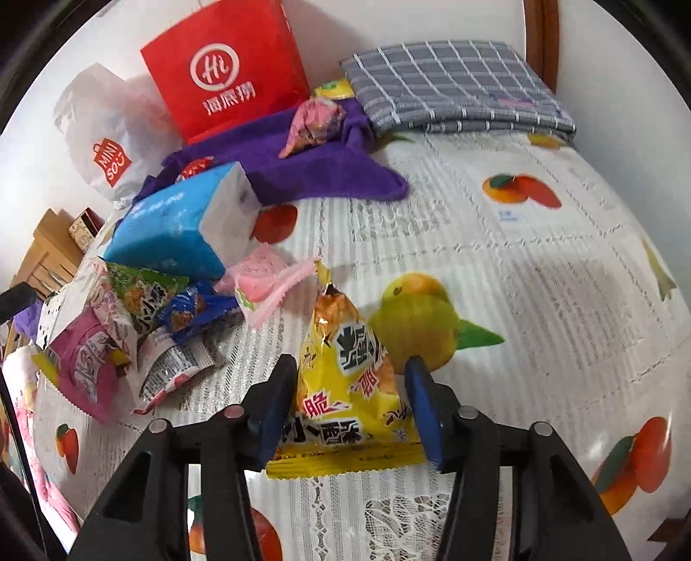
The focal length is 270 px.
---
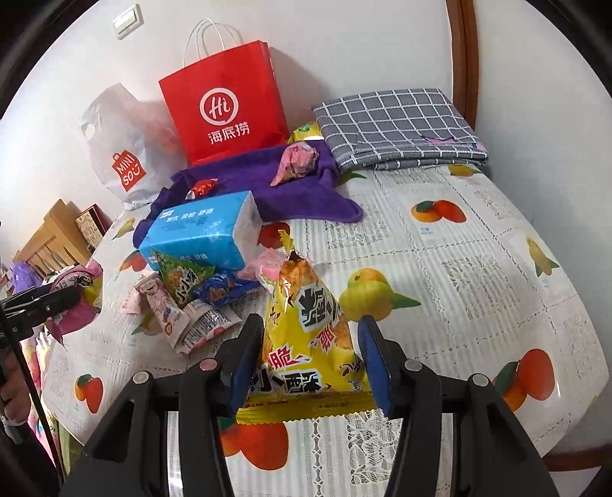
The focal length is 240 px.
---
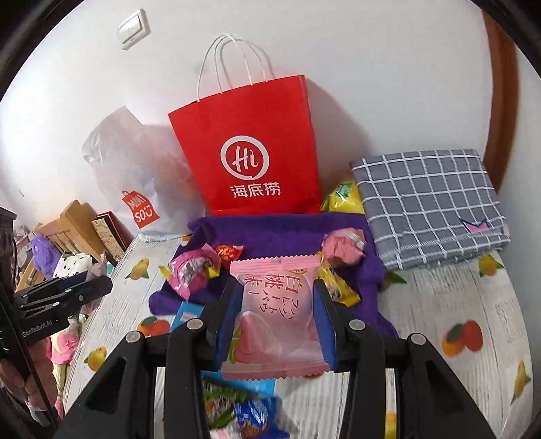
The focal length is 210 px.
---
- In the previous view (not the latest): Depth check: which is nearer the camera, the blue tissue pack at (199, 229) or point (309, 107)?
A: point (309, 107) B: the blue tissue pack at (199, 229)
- B
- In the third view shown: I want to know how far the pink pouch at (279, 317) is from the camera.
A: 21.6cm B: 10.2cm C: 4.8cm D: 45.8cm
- B
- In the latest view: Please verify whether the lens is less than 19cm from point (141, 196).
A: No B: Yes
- A
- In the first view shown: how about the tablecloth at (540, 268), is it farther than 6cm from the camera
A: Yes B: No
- A
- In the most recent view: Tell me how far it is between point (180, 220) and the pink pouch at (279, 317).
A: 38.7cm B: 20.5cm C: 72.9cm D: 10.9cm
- A
